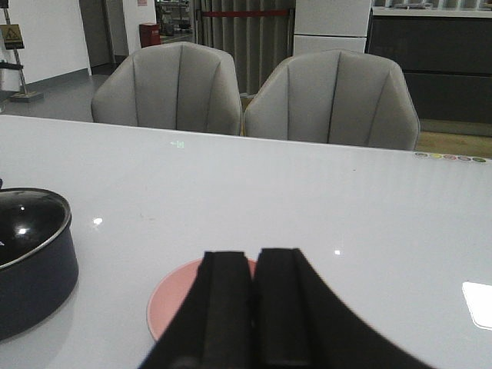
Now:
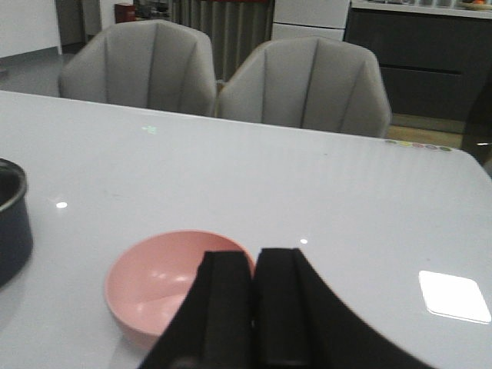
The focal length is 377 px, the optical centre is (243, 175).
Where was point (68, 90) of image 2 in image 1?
[100, 114]
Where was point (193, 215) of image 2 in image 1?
[225, 237]
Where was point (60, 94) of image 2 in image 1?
[93, 119]
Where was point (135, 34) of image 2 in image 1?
[162, 58]
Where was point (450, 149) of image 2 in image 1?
[485, 160]
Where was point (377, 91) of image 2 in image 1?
[404, 102]
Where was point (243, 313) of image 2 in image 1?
on the gripper
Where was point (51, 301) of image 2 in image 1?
[97, 326]
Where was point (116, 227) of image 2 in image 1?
[153, 250]
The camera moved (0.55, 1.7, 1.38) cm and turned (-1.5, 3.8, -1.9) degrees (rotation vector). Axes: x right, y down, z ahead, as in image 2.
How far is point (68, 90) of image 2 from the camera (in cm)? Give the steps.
Match in image 1: (100, 114)
Lens distortion: small
Without the rotation = (100, 114) rotated by (1.5, -3.8, 1.9) degrees = (72, 97)
Disparity in y = 97 - 90 = 7 px, too small to triangulate
Depth ≈ 113.8 cm
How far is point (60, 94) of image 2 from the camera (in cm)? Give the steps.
Match in image 1: (93, 119)
Lens distortion: small
Without the rotation = (93, 119) rotated by (1.5, -3.8, 1.9) degrees = (65, 102)
Disparity in y = 102 - 94 = 8 px, too small to triangulate
Depth ≈ 114.5 cm
